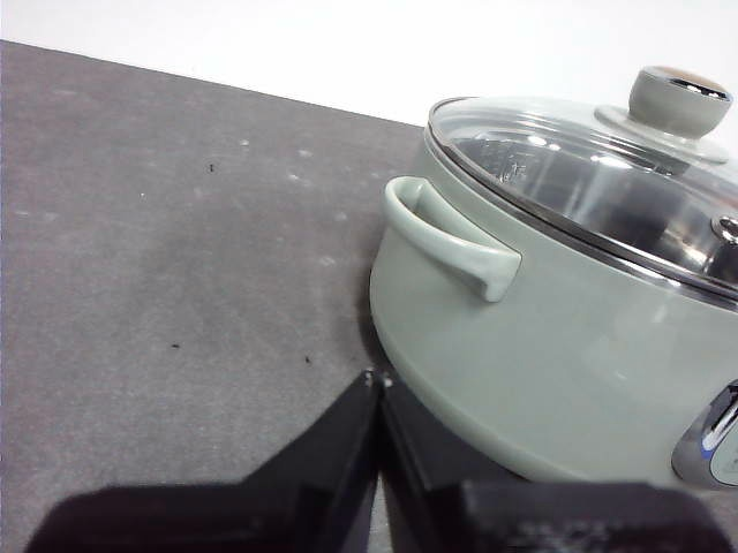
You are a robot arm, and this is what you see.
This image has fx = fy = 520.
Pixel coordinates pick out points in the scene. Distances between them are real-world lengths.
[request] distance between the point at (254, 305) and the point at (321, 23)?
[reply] 19.9 inches
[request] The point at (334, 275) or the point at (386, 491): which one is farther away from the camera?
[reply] the point at (334, 275)
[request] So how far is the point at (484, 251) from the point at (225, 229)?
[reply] 9.8 inches
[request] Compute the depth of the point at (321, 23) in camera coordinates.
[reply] 27.5 inches
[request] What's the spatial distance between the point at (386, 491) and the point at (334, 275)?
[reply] 11.2 inches
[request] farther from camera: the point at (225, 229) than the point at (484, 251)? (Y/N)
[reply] Y
